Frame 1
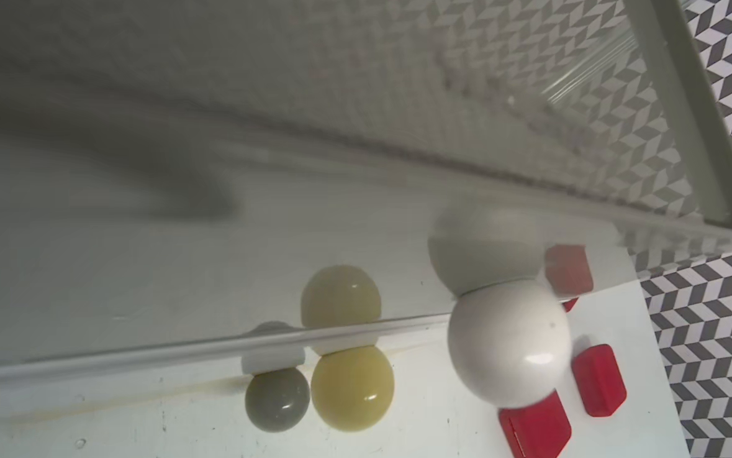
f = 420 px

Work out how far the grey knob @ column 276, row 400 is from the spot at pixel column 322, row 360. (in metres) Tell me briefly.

Straight line: 0.027 m.

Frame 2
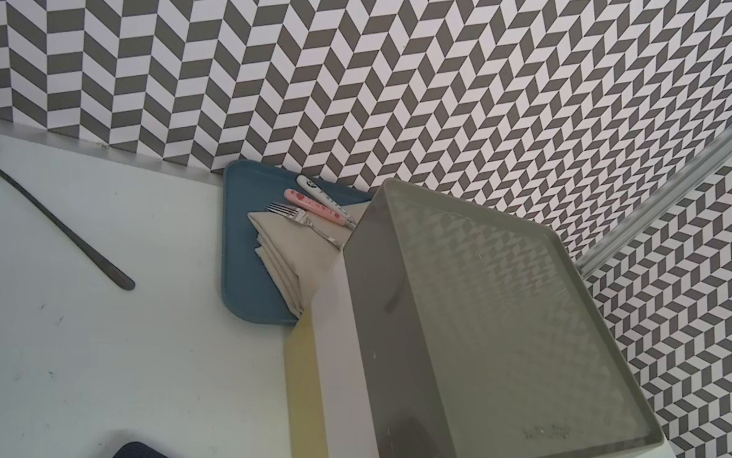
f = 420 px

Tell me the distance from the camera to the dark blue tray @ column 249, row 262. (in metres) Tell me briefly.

Approximately 0.458 m.

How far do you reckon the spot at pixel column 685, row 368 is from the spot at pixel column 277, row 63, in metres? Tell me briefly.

About 0.818 m, straight-line.

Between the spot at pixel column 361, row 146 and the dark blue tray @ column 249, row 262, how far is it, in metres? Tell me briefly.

About 0.205 m, straight-line.

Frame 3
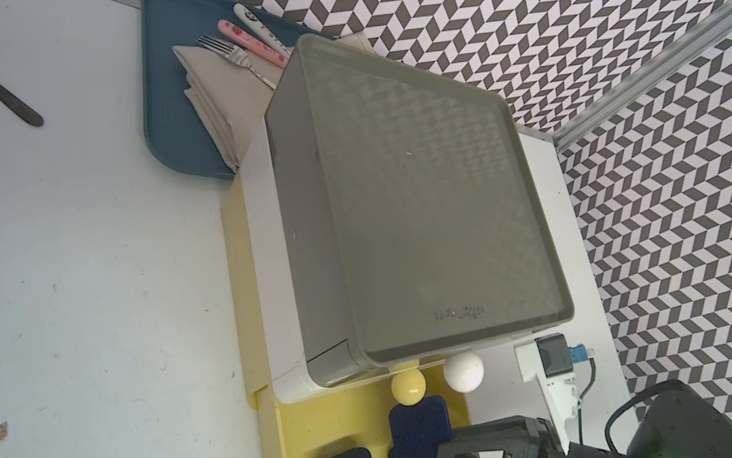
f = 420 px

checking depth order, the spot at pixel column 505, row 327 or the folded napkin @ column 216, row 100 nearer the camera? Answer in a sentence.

It looks like the spot at pixel column 505, row 327 is nearer.

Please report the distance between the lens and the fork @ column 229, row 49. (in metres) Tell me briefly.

Looks like 0.492 m.

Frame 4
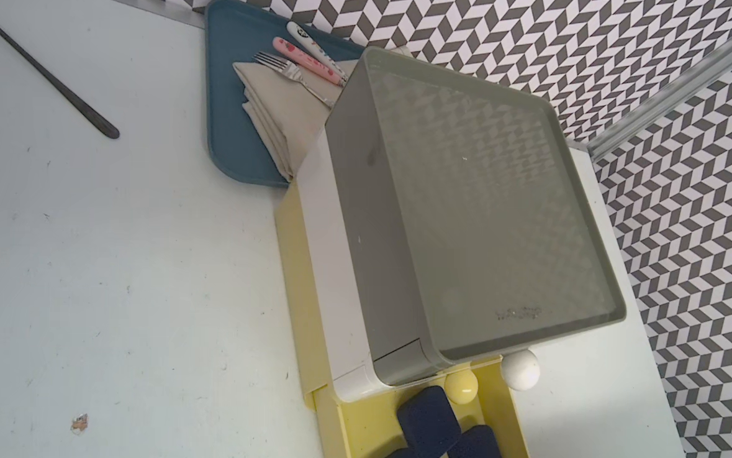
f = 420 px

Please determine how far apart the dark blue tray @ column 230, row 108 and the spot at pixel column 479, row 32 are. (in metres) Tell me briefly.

roughly 0.356 m

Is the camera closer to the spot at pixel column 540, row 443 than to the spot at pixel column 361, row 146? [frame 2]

Yes

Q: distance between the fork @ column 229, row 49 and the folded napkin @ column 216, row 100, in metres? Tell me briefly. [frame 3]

I get 0.076 m.

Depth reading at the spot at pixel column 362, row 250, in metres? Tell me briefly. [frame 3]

I'd estimate 0.252 m.

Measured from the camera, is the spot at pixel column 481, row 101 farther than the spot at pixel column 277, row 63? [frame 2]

Yes

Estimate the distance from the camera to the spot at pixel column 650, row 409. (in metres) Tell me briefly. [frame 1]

0.469 m from the camera.

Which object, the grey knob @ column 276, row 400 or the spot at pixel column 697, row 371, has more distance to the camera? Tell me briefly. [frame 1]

The spot at pixel column 697, row 371 is farther.

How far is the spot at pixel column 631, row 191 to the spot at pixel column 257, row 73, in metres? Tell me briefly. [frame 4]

0.760 m or so.

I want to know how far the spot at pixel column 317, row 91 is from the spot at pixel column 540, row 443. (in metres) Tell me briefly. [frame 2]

Roughly 0.401 m.

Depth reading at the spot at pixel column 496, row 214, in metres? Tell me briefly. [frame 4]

It's about 0.297 m away.

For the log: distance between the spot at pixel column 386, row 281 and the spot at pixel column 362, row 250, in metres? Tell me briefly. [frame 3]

Looks like 0.023 m.

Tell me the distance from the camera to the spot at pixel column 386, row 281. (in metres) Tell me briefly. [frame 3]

0.252 m from the camera.

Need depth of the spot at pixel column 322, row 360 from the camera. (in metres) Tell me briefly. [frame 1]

Depth: 0.208 m.

